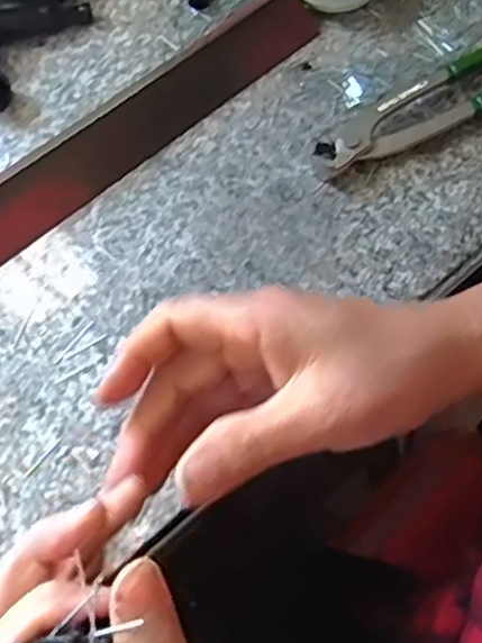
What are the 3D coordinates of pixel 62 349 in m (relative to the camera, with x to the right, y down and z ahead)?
(-0.090, 0.011, 0.378)

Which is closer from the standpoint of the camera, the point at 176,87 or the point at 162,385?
the point at 162,385

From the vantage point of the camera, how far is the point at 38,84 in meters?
0.433

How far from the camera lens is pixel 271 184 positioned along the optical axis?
0.391m

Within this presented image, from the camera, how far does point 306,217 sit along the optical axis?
0.383 meters

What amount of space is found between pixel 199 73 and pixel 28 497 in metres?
0.262

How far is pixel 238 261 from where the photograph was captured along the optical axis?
37.9 cm

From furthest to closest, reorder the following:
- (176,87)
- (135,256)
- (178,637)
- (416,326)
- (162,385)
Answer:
(176,87), (135,256), (162,385), (416,326), (178,637)

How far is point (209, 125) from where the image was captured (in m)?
0.410

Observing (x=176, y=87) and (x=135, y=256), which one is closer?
(x=135, y=256)

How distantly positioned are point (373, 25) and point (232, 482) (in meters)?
0.319

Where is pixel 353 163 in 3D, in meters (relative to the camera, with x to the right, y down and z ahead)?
(0.067, -0.095, 0.388)

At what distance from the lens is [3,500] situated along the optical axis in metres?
0.359

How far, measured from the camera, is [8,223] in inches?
15.64

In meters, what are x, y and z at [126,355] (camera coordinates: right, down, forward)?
(-0.041, 0.011, 0.268)

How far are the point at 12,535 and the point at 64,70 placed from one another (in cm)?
27.1

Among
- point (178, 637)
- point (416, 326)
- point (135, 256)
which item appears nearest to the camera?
point (178, 637)

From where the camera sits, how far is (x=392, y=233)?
1.223ft

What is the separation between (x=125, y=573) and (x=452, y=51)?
1.160 feet

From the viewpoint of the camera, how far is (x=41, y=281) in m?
0.390

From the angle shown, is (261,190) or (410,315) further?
(261,190)

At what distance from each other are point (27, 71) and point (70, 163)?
78 millimetres

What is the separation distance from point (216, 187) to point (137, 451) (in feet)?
0.583
